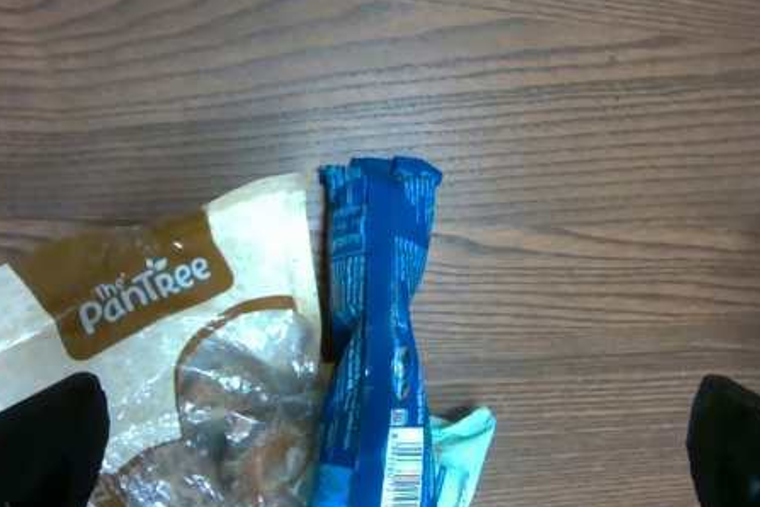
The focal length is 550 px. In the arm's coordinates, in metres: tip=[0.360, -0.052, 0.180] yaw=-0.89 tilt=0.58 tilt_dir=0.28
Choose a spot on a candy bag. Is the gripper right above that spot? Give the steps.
Candy bag: at (170, 305)
Where the gripper would land: (299, 312)
Gap right in the picture ~ -0.054 m
Gap up in the picture ~ 0.005 m
Picture right, in the arm's axes = (cos(yaw), sin(yaw)) = (cos(-0.89), sin(-0.89)) = (0.629, -0.777)
Picture up, in the arm's axes = (-sin(yaw), cos(yaw)) = (0.777, 0.629)
Move = gap right * picture right + gap up * picture up = -0.054 * (0.629, -0.777) + 0.005 * (0.777, 0.629) = (-0.030, 0.045) m
Goal = tip + move = (0.360, -0.052) + (-0.030, 0.045) = (0.330, -0.007) m
Distance to move = sqrt((-0.030)**2 + 0.045**2) = 0.054 m
Lined up (within 0.02 m)? 0.054 >= 0.02, so no
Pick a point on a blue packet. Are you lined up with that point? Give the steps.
Blue packet: at (374, 458)
Where the gripper would land: (299, 312)
Gap right in the picture ~ 0.026 m
Gap up in the picture ~ -0.052 m
Picture right, in the arm's axes = (cos(yaw), sin(yaw)) = (cos(-0.89), sin(-0.89)) = (0.629, -0.777)
Picture up, in the arm's axes = (-sin(yaw), cos(yaw)) = (0.777, 0.629)
Move = gap right * picture right + gap up * picture up = 0.026 * (0.629, -0.777) + (-0.052) * (0.777, 0.629) = (-0.024, -0.053) m
Goal = tip + move = (0.360, -0.052) + (-0.024, -0.053) = (0.336, -0.105) m
Distance to move = sqrt((-0.024)**2 + (-0.053)**2) = 0.058 m
Lined up (within 0.02 m)? 0.058 >= 0.02, so no
